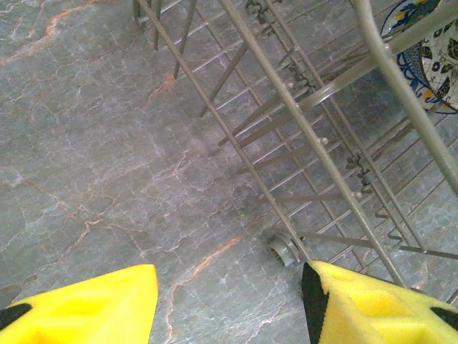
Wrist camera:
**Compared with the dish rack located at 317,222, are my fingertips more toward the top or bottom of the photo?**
The fingertips are nearer the bottom of the photo than the dish rack located at 317,222.

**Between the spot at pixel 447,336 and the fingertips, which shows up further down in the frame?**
In the frame, the spot at pixel 447,336 appears further down.

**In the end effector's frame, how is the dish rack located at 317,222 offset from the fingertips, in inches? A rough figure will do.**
The TCP reaches the dish rack located at 317,222 after a tool-frame translation of 4 in right, 4 in down and 7 in forward.

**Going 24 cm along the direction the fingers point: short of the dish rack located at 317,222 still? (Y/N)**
N

